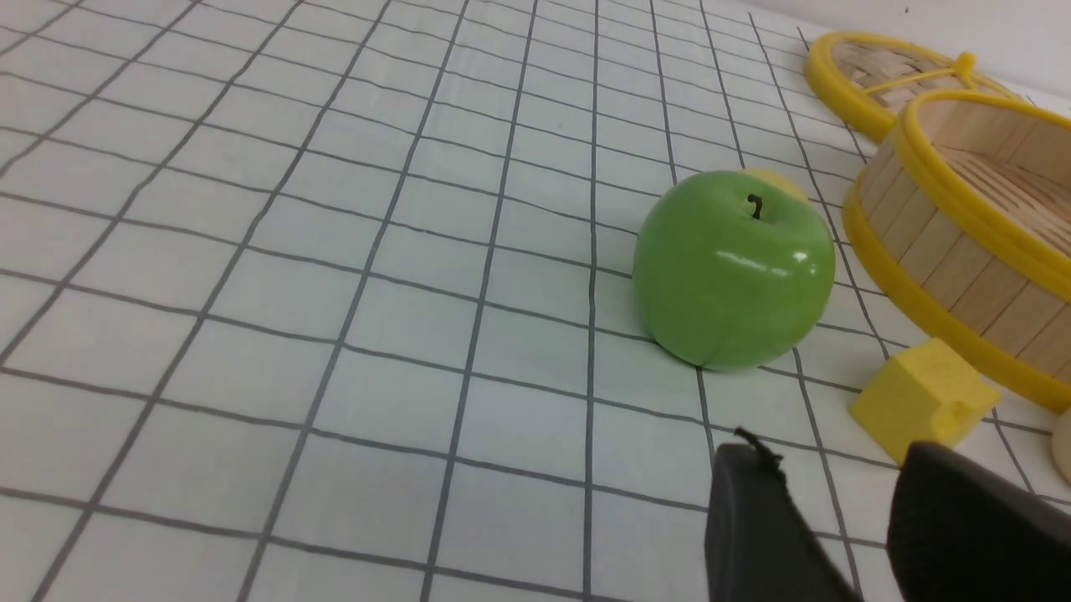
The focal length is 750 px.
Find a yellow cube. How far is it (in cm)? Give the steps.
Location: (920, 402)
Edges: (879, 445), (965, 360)
Span in the image = √((965 − 879)² + (445 − 360)²) = 121 px
Actual span ≈ 5.0 cm
Depth = focal length × actual span / span in the image = 750 × 5.0 / 121 = 31.0 cm
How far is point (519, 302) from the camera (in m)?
0.327
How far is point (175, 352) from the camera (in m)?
0.262
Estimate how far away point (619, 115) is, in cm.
48.3
